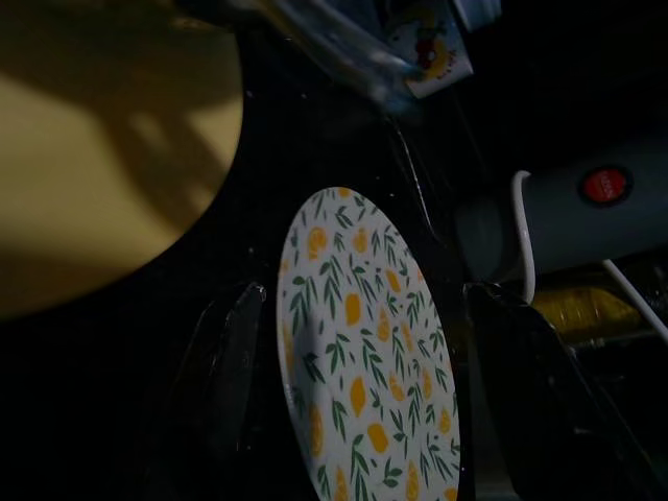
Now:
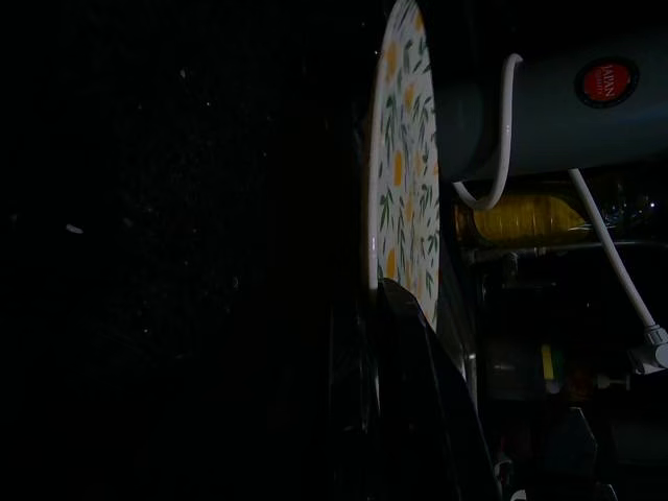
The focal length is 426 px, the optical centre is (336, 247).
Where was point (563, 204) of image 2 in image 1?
[606, 294]
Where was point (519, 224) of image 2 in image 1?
[565, 318]
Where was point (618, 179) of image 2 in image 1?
[654, 264]
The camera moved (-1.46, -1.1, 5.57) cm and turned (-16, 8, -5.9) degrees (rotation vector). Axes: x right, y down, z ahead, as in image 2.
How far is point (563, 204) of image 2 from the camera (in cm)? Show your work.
Same point in image 1: (606, 294)
Lens distortion: small
Corrected for the turn = (606, 294) rotated by (16, -8, 5.9) degrees = (529, 198)
Shift in x = 529 − 563 = -34 px
Pixels from centre = 529 − 336 = 193 px
Depth = (focal length × move right − pixels from centre × move ahead) ÷ shift = (426 × (-1.46) − 193 × 5.57) ÷ (-34) = (-621.96 − 1075.01) ÷ (-34) = -1696.97 ÷ (-34) = 49.9 cm
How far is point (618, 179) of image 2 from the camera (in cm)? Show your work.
Same point in image 1: (654, 264)
Lens distortion: small
Corrected for the turn = (654, 264) rotated by (16, -8, 5.9) degrees = (577, 175)
Shift in x = 577 − 618 = -41 px
Pixels from centre = 577 − 336 = 241 px
Depth = (focal length × move right − pixels from centre × move ahead) ÷ shift = (426 × (-1.46) − 241 × 5.57) ÷ (-41) = (-621.96 − 1342.37) ÷ (-41) = -1964.33 ÷ (-41) = 47.9 cm
